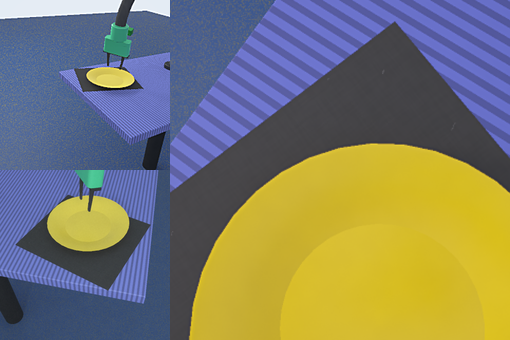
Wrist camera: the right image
The real-world distance between the plate @ (386, 315) and the spot at pixel (267, 208) is approximately 3.6 in.
The spot at pixel (267, 208) lies at roughly 7.8 in from the camera.
The distance from the camera to the plate @ (386, 315) is 7.3 in.
The spot at pixel (185, 329) and the spot at pixel (336, 103) are 6.7 in apart.
From the viewpoint of this photo, the spot at pixel (426, 55) is 8.4 in away.
Looking through the camera, the spot at pixel (424, 211) is about 7.3 in away.
